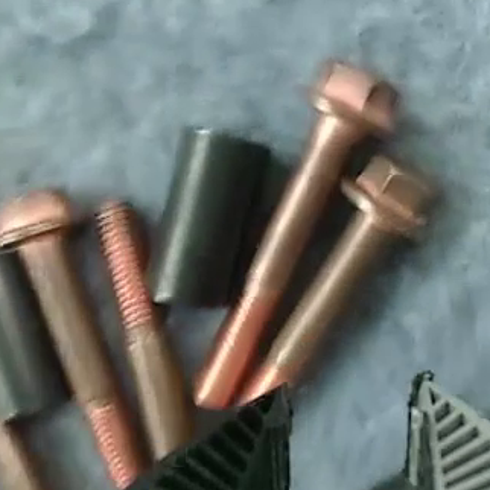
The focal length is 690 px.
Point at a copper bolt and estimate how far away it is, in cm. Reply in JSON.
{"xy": [353, 102], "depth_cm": 12.7}
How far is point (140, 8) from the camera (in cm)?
14.6
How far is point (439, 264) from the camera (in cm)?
14.0
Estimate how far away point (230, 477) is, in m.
0.10
